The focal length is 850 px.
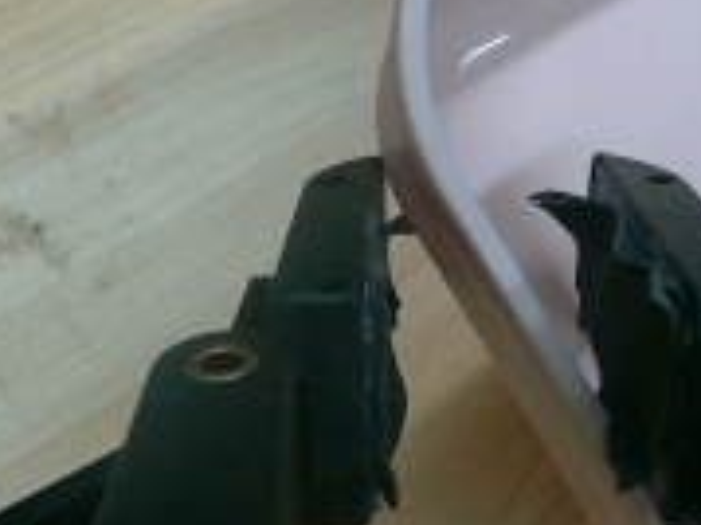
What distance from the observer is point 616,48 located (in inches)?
6.71

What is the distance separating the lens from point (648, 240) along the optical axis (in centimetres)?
9.4

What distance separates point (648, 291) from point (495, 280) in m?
0.020

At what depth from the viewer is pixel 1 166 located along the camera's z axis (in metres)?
0.222

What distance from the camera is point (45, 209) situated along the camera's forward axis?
221mm

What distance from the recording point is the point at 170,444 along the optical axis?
0.068 metres

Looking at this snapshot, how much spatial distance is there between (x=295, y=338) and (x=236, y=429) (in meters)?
0.017

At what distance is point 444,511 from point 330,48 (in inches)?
5.25

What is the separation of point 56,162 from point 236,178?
4.5 centimetres

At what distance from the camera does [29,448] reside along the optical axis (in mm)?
204

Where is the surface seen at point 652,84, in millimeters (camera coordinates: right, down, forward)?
(63, -37, 171)

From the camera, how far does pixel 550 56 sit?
0.547ft

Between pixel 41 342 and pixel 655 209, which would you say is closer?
pixel 655 209

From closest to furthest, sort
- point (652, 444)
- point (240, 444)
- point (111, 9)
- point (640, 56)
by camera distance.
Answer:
point (240, 444), point (652, 444), point (640, 56), point (111, 9)

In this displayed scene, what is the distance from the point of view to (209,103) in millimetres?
237

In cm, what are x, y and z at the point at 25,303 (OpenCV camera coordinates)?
(-7.8, 1.0, 21.3)

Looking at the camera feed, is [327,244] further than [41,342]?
No

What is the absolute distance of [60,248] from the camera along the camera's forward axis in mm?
218

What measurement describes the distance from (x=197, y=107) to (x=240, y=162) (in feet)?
0.064

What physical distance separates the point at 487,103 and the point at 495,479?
0.105 metres

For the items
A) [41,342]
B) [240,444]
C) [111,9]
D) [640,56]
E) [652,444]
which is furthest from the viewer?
[111,9]

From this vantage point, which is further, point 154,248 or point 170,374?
point 154,248

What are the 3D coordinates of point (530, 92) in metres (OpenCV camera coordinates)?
(0.036, -0.034, 0.165)
